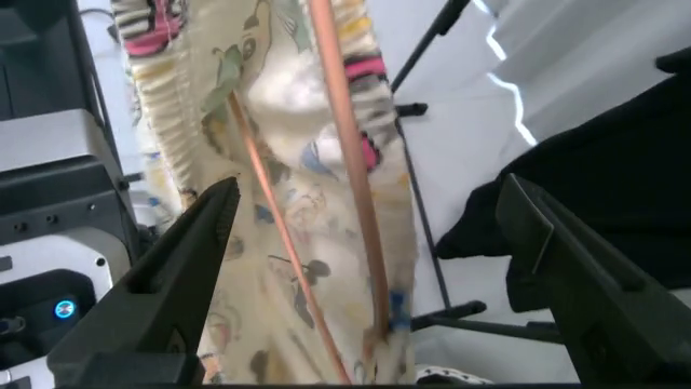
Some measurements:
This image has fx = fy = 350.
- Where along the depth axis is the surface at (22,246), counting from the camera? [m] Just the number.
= 0.318
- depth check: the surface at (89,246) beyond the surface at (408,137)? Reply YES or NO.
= NO
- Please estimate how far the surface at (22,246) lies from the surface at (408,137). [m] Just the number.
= 1.117
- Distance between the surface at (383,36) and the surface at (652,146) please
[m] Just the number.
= 1.085
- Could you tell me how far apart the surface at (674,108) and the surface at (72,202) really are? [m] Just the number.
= 0.746
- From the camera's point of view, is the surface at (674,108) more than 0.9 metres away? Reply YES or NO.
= NO
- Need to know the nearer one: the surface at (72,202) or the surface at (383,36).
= surface at (72,202)
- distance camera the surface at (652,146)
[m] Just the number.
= 0.440
